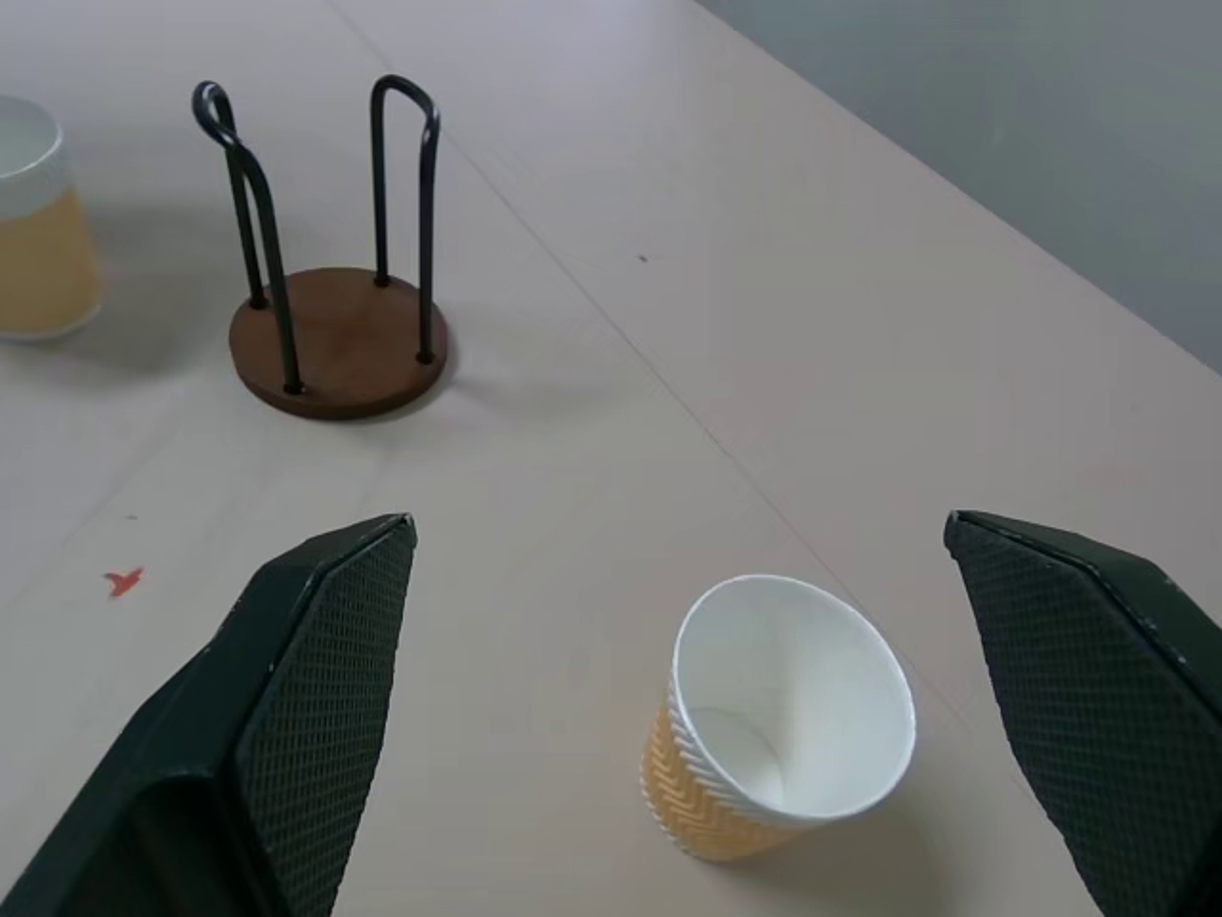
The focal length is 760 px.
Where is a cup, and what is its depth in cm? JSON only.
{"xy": [783, 734], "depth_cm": 27.2}
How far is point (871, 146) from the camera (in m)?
0.68
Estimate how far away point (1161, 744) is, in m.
0.07
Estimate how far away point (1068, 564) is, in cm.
7.9
